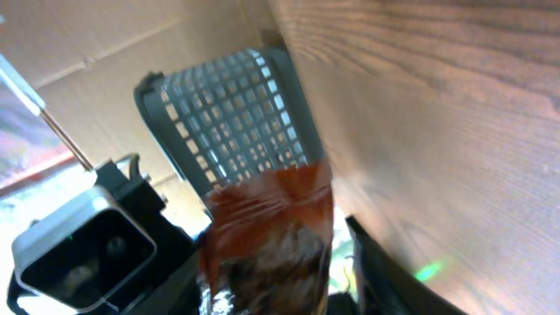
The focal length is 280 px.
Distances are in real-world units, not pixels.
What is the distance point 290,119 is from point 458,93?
1.280 ft

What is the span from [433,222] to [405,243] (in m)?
0.132

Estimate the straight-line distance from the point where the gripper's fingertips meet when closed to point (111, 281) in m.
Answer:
0.093

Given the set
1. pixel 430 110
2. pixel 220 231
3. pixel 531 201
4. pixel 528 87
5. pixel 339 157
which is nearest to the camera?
pixel 220 231

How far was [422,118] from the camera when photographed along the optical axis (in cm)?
22.5

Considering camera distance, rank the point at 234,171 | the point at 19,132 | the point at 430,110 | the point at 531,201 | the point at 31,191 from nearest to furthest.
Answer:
the point at 531,201, the point at 430,110, the point at 234,171, the point at 19,132, the point at 31,191

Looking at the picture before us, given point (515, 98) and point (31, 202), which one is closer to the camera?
point (515, 98)

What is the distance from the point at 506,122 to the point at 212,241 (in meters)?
0.166

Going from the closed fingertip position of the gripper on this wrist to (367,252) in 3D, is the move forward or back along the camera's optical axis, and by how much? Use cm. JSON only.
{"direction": "back", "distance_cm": 1.8}

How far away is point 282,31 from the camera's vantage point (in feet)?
1.639

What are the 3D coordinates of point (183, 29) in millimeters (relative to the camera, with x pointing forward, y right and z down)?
(756, -252, -340)

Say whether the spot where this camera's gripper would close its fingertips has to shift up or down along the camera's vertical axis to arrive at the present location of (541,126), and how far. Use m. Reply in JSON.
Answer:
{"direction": "up", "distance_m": 0.049}

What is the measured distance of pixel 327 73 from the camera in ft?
1.252

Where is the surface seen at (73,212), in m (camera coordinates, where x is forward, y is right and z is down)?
(0.126, -0.091, 0.025)

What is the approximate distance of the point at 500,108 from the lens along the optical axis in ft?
0.500

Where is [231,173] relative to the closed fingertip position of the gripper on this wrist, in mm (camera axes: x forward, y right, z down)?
(480, -93, 0)

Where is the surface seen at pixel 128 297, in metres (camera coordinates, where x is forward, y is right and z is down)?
(0.142, -0.075, 0.071)

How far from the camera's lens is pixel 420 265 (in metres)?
0.393

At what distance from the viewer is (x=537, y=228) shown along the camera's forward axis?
6.61 inches

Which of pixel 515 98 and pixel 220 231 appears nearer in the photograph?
pixel 220 231

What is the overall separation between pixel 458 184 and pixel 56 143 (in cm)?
93.7

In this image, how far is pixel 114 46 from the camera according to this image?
28.65 inches

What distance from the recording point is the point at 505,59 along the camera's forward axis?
0.451ft

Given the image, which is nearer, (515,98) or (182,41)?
(515,98)

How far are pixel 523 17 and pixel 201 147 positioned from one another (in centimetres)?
48.9

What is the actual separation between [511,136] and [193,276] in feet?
0.580

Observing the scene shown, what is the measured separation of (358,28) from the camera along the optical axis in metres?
0.252
